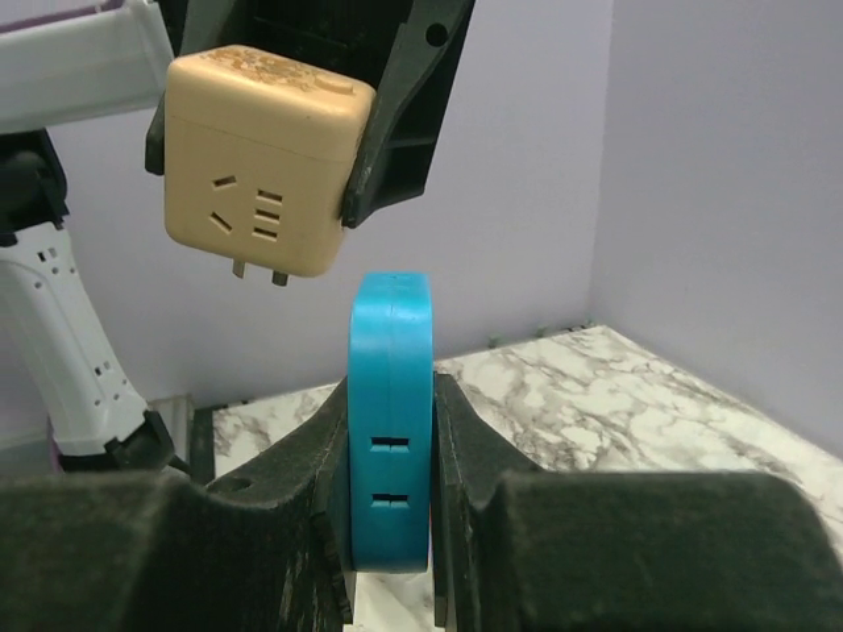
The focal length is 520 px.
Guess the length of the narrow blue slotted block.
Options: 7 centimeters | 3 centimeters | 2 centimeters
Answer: 7 centimeters
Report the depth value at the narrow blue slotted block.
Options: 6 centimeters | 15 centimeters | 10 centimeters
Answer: 10 centimeters
